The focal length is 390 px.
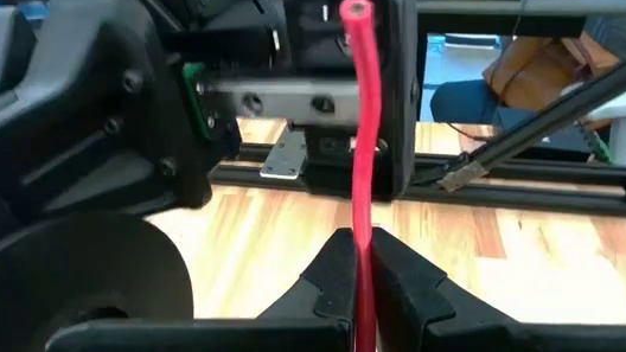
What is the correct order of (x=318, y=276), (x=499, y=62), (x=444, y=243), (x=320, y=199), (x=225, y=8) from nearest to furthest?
1. (x=318, y=276)
2. (x=225, y=8)
3. (x=444, y=243)
4. (x=320, y=199)
5. (x=499, y=62)

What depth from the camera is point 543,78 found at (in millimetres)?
1026

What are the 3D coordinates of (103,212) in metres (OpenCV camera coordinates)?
(-0.049, 0.009, 0.090)

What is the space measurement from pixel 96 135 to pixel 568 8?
2.474 feet

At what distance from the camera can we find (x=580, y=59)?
93.9 centimetres

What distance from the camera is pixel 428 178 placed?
45.2 cm

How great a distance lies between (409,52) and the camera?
3.42 inches

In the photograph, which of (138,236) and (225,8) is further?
(225,8)

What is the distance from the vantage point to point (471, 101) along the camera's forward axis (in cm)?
117.2

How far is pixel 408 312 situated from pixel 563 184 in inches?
19.09

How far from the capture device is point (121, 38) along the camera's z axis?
0.297 ft

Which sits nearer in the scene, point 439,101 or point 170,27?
point 170,27

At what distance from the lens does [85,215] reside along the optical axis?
0.282 ft

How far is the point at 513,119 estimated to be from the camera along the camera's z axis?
52.9 centimetres

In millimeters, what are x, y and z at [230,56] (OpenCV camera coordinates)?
(-23, -33, 108)

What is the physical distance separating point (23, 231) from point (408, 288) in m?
0.075

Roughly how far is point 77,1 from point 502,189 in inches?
17.71

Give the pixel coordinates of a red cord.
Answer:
(359, 145)
